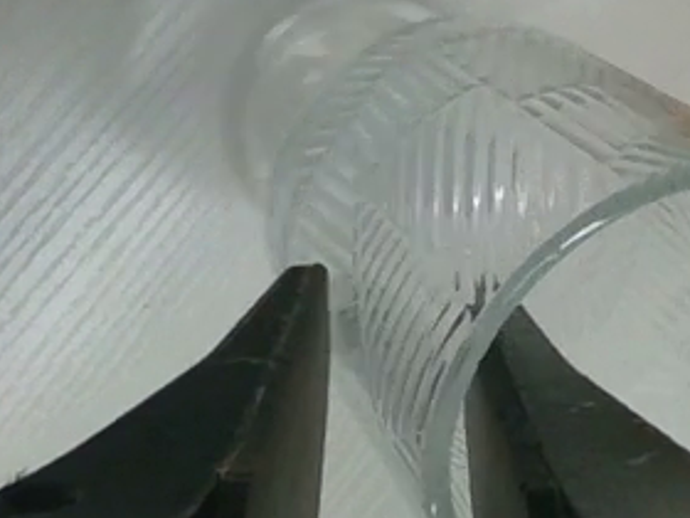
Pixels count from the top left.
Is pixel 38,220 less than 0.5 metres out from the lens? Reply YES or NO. YES
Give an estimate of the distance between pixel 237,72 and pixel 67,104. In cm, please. 3.4 centimetres
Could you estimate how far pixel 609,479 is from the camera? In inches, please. 3.1 inches
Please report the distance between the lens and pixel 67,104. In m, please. 0.199 metres
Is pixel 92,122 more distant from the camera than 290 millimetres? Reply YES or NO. NO
